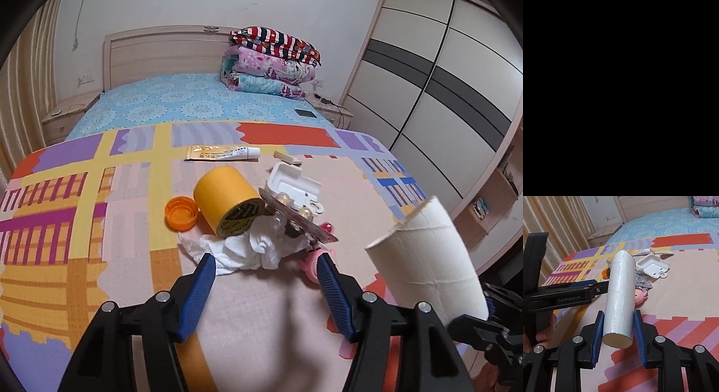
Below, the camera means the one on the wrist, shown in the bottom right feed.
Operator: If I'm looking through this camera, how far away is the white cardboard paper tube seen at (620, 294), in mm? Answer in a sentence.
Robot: In camera coordinates, the white cardboard paper tube seen at (620, 294) has a depth of 119 millimeters.
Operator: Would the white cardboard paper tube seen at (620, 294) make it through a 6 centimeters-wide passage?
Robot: yes
